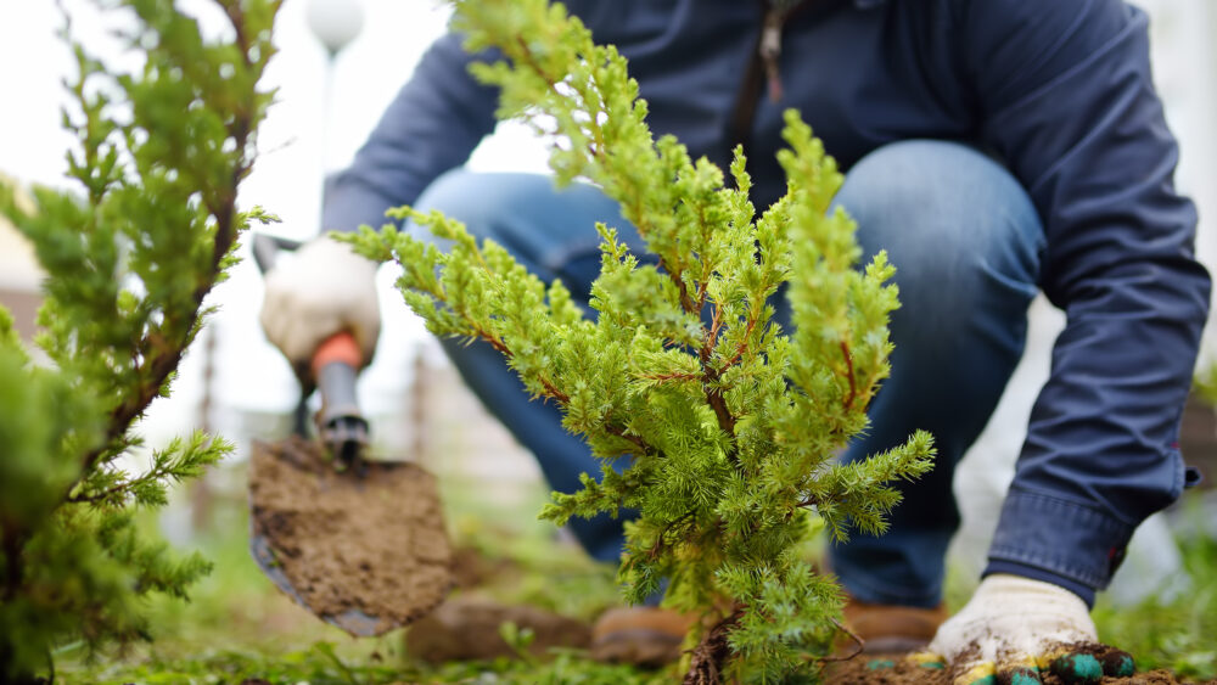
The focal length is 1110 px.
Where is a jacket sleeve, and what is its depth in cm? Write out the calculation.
Position in the image: (414, 138)
Opposite edges: (336, 228), (487, 55)
Apparent size = √((487 − 336)² + (228 − 55)²) = 230 px
Actual size ≈ 24.3 cm
Depth = focal length × actual size / apparent size = 1110 × 24.3 / 230 = 117.3 cm
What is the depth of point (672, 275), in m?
0.653
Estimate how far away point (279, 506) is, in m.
0.954
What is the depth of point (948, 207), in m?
0.925
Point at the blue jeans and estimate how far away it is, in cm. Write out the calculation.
Position in the image: (932, 326)
Opposite edges: (446, 341), (1020, 346)
Apparent size = √((1020 − 446)² + (346 − 341)²) = 574 px
Actual size ≈ 49.4 cm
Depth = focal length × actual size / apparent size = 1110 × 49.4 / 574 = 95.5 cm
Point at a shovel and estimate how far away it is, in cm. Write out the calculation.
Position in the image: (345, 509)
Opposite edges: (257, 235), (385, 629)
Apparent size = √((385 − 257)² + (629 − 235)²) = 414 px
Actual size ≈ 36.7 cm
Depth = focal length × actual size / apparent size = 1110 × 36.7 / 414 = 98.4 cm
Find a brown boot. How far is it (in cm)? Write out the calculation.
Position in the image: (639, 635)
Opposite edges: (592, 640), (688, 630)
Apparent size = √((688 − 592)² + (640 − 630)²) = 97 px
Actual size ≈ 9.0 cm
Depth = focal length × actual size / apparent size = 1110 × 9.0 / 97 = 103.0 cm
